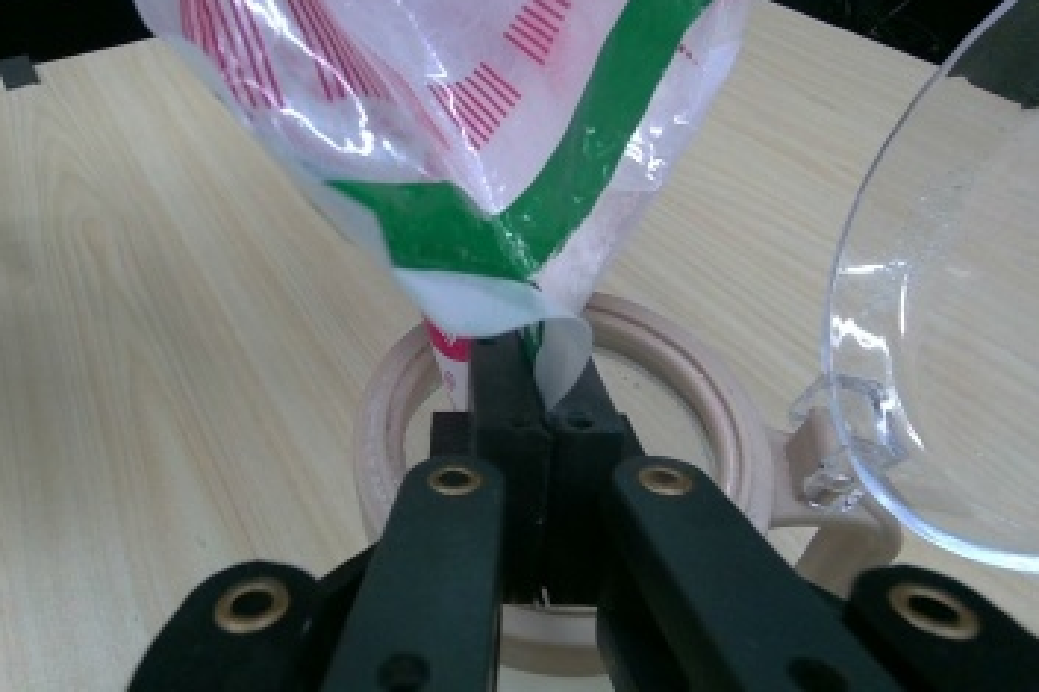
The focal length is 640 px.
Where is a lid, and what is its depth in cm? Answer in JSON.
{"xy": [958, 316], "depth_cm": 10.7}
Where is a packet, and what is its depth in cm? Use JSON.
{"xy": [475, 116], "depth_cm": 9.5}
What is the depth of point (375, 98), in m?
0.092
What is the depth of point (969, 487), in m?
0.094
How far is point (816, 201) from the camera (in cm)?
32.9
